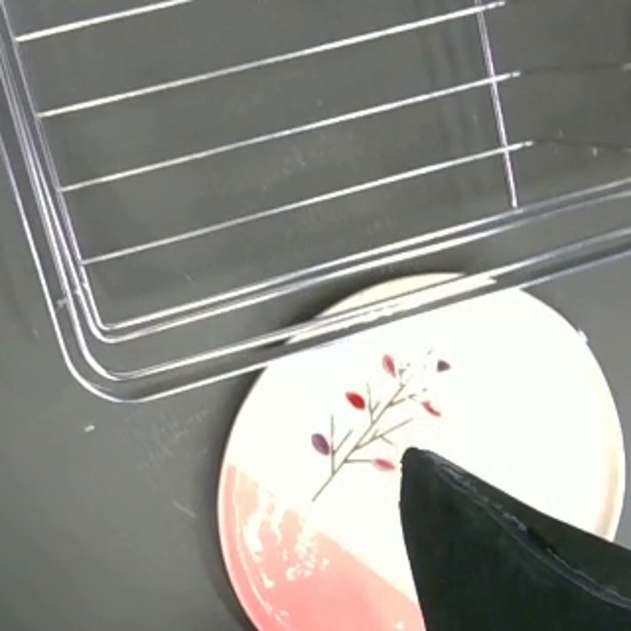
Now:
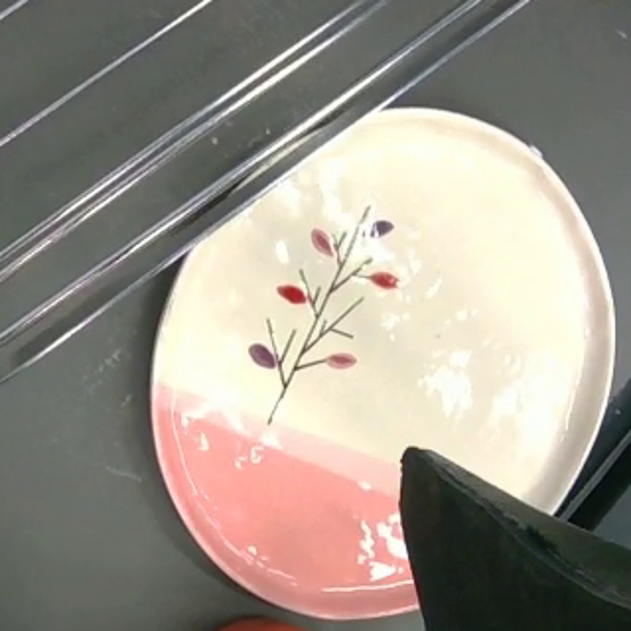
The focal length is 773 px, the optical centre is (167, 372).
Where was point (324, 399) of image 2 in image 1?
[362, 492]
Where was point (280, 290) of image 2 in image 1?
[348, 395]
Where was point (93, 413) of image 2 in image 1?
[175, 455]
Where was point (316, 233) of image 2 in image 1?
[387, 358]
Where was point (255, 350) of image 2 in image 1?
[316, 437]
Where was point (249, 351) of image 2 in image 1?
[311, 438]
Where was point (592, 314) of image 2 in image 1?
[605, 482]
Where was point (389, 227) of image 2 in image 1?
[447, 367]
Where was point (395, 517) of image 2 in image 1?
[400, 611]
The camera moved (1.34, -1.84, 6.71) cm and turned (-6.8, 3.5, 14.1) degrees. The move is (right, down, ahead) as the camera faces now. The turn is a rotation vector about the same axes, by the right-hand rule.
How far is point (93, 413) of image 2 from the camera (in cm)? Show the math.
Match in image 1: (175, 455)
Lens distortion: small
Without the rotation = (175, 455) rotated by (6.8, -3.5, -14.1) degrees = (137, 365)
Shift in y = 365 − 413 = -48 px
Pixels from centre = 365 − 372 = -7 px
Depth = (focal length × move down − pixels from centre × move ahead) ÷ shift = (773 × (-1.84) − (-7) × 6.71) ÷ (-48) = (-1422.32 − (-46.97)) ÷ (-48) = -1375.35 ÷ (-48) = 28.7 cm
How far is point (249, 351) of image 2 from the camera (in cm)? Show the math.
Match in image 1: (311, 438)
Lens distortion: small
Without the rotation = (311, 438) rotated by (6.8, -3.5, -14.1) degrees = (263, 316)
Shift in y = 316 − 351 = -35 px
Pixels from centre = 316 − 372 = -56 px
Depth = (focal length × move down − pixels from centre × move ahead) ÷ shift = (773 × (-1.84) − (-56) × 6.71) ÷ (-35) = (-1422.32 − (-375.76)) ÷ (-35) = -1046.56 ÷ (-35) = 29.9 cm
